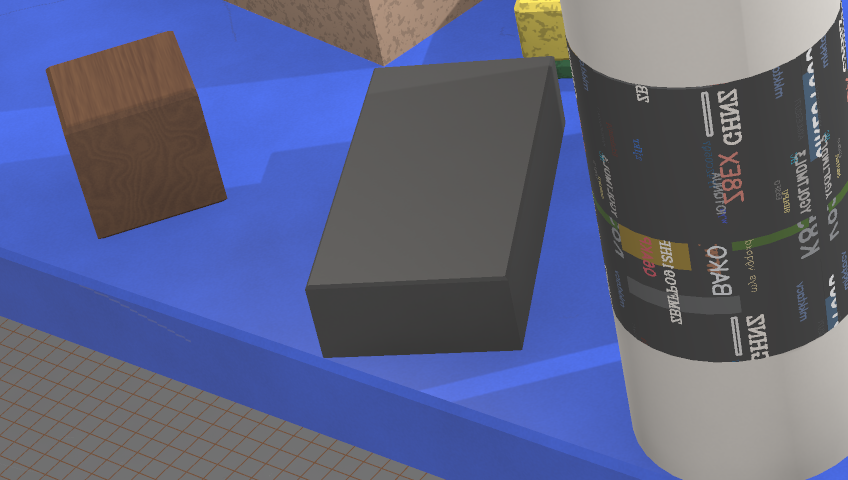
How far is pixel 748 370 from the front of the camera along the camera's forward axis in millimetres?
531

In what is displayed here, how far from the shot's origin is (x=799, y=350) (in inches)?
20.88

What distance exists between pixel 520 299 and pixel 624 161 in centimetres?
10.9

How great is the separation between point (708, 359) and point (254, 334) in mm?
153

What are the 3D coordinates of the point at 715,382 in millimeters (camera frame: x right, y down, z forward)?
(67, 33, 535)

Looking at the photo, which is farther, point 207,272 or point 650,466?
point 207,272

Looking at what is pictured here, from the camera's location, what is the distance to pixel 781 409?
0.539 meters

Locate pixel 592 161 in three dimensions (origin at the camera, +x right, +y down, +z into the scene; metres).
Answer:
(0.038, -0.018, 0.522)

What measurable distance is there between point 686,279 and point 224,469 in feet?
4.780

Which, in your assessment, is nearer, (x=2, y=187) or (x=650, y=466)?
(x=650, y=466)

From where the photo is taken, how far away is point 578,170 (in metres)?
0.671

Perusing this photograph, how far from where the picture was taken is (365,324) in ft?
2.009

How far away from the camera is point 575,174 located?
67.0 cm

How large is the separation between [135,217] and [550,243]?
126 millimetres

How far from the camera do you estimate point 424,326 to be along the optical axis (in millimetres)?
610

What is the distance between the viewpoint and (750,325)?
0.523 m

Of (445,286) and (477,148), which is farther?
(477,148)
